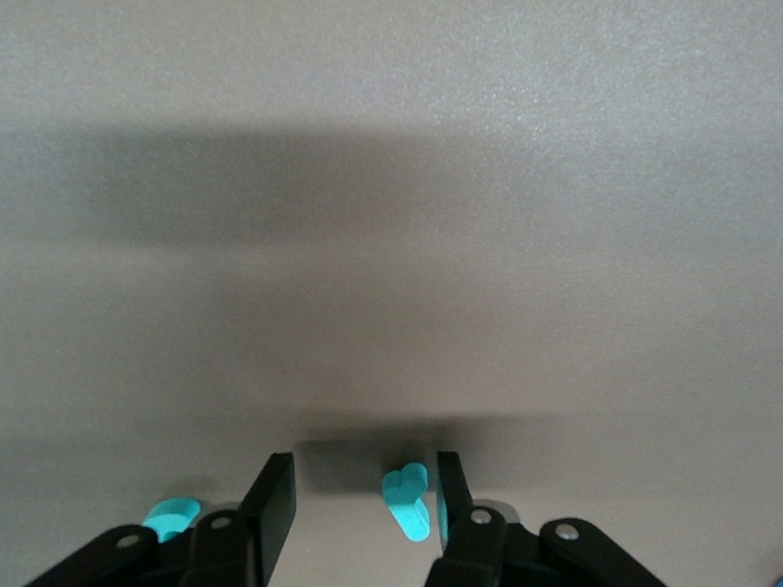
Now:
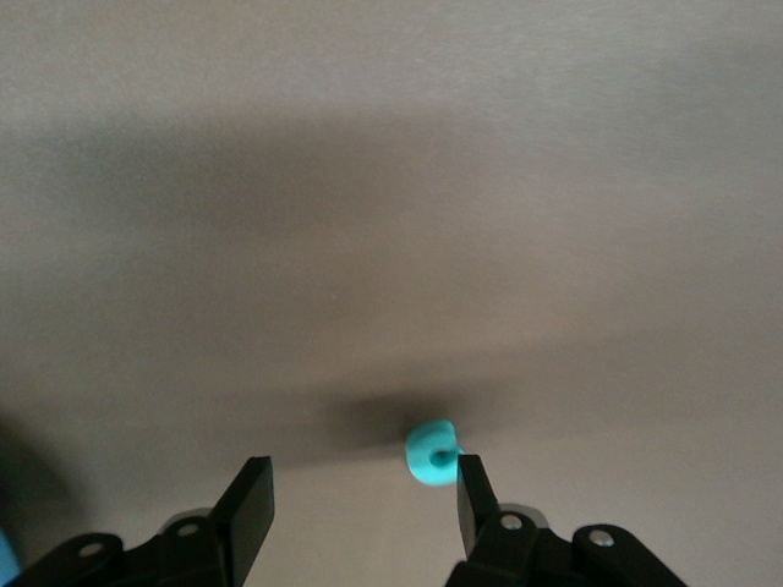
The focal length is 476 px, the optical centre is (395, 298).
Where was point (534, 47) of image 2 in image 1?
[262, 120]
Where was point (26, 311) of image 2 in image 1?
out of view
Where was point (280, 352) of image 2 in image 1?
[4, 402]
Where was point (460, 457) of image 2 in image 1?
on the gripper
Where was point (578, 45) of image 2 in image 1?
[310, 125]
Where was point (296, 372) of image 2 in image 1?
[23, 425]
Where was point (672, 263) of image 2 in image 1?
[430, 363]
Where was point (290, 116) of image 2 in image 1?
[2, 158]
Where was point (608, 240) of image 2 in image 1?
[357, 330]
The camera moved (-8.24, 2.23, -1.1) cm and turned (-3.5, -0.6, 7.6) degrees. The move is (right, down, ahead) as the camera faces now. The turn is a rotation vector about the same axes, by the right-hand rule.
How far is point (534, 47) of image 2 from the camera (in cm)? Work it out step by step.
In image 1: (262, 120)
Lens distortion: small
Without the rotation = (262, 120) rotated by (3.5, 0.6, -7.6) degrees = (239, 106)
Shift in x = 239 - 534 = -295 px
Pixels from centre = 239 - 395 = -156 px
Depth = (focal length · move right - pixels from centre · move ahead) / shift = (476 · (-8.24) - (-156) · (-1.1)) / (-295) = (-3922.24 - 171.6) / (-295) = -4093.84 / (-295) = 13.9 cm
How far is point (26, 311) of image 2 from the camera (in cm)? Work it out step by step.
In image 1: out of view, so can't triangulate
Depth by eye ≈ 16.2 cm
